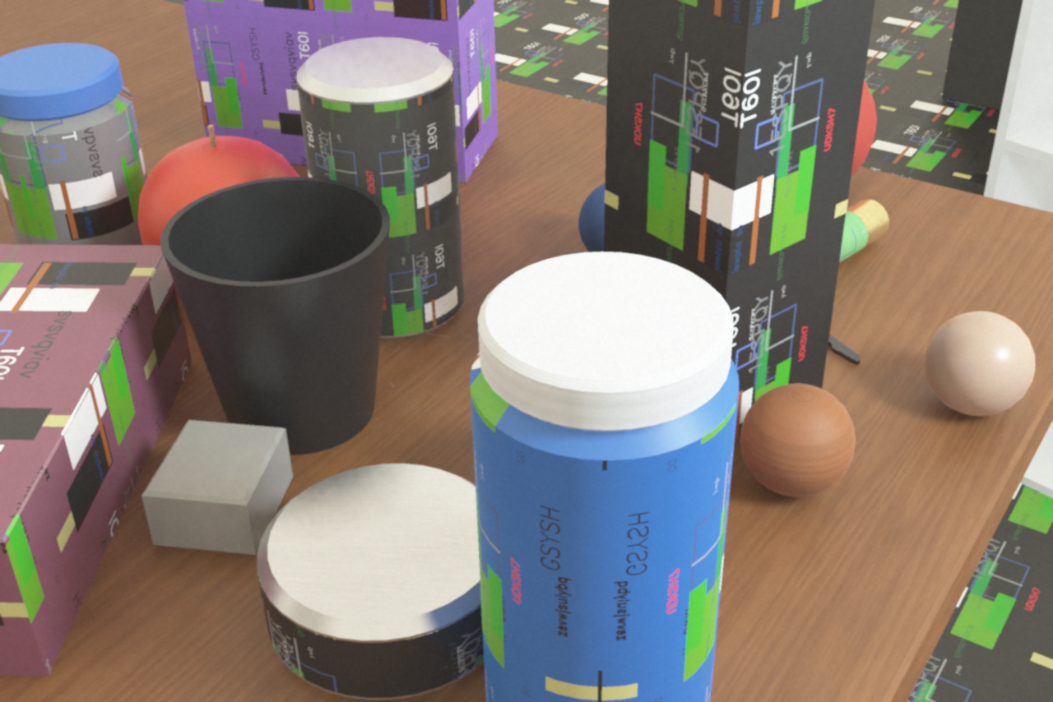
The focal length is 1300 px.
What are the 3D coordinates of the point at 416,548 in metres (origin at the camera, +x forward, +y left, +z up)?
(0.426, 0.036, -0.065)

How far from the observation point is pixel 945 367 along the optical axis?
520 millimetres

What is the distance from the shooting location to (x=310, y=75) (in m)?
0.537

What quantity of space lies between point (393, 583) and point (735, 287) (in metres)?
0.169

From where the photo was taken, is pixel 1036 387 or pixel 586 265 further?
pixel 1036 387

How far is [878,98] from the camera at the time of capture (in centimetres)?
298.4

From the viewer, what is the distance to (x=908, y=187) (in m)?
0.710

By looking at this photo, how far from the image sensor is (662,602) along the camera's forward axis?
341 millimetres

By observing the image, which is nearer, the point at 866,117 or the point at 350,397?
the point at 350,397

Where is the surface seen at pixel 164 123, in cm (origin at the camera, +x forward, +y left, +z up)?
(79.7, 22.2, 14.0)

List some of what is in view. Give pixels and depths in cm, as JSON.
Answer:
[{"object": "ball", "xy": [797, 440], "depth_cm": 47.1}]

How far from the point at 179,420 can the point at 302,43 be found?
0.251 meters

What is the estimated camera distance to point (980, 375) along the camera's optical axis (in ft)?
1.679

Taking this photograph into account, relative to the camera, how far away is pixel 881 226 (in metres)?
0.647

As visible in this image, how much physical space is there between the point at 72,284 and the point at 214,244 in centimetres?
5.8

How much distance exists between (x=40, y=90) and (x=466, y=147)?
0.225 m

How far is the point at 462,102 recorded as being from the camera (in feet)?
2.284

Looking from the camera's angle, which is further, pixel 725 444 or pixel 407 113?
pixel 407 113
